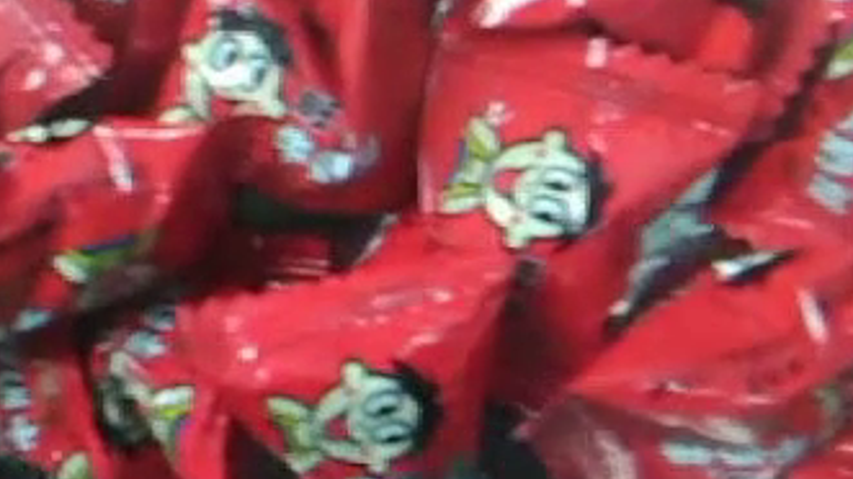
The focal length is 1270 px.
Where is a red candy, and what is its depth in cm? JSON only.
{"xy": [748, 369], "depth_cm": 12.2}
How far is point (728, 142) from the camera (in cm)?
12.8
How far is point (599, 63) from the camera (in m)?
0.13
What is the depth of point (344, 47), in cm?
12.6
